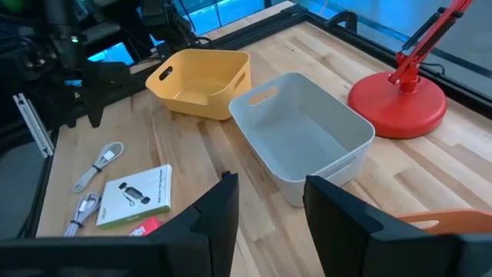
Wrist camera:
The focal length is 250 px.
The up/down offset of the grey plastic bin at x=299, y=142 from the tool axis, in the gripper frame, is 0.098 meters down.
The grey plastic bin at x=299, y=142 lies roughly 0.322 meters from the fingertips.
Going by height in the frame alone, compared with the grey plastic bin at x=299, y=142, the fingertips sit lower.
